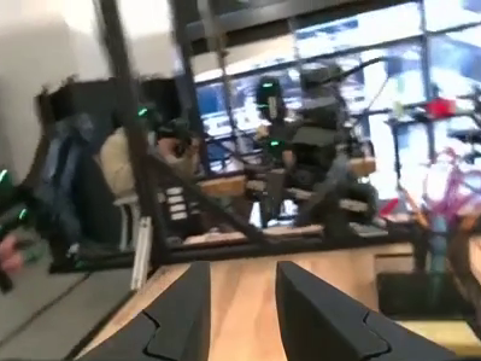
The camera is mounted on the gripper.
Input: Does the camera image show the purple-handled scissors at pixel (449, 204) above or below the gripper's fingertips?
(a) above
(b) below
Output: a
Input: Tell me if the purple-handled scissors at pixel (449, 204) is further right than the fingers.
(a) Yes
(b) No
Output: a
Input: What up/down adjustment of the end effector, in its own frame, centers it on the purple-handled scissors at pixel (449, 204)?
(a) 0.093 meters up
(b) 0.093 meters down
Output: b
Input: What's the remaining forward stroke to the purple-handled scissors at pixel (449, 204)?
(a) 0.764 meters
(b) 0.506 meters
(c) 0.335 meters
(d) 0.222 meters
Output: c
